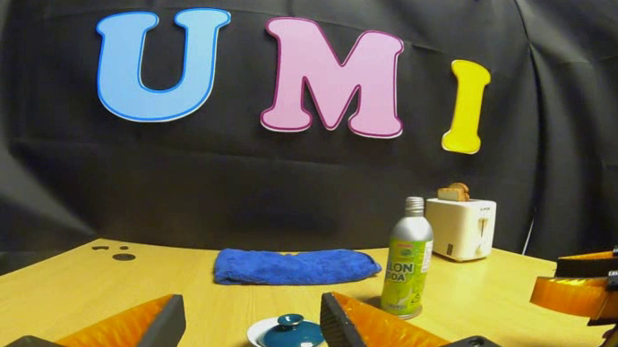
1. Find the depth of the folded blue towel at pixel (x=295, y=265). Measure in centimeters.
55.4
2. Find the depth of the dark teal lid at pixel (x=293, y=333). Measure in centimeters.
23.2
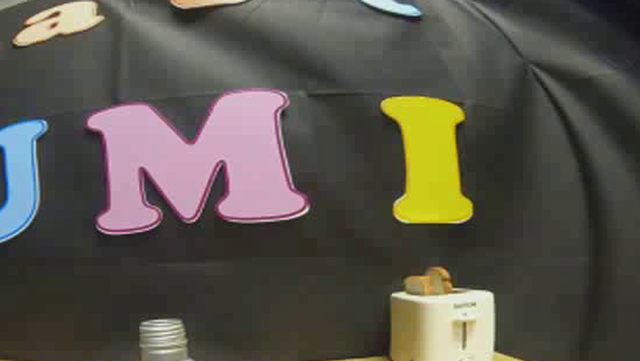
3. Find the depth of the spot at pixel (x=419, y=263). Measure in centimeters.
67.0
4. Find the depth of the spot at pixel (x=159, y=280). Measure in centimeters.
58.2
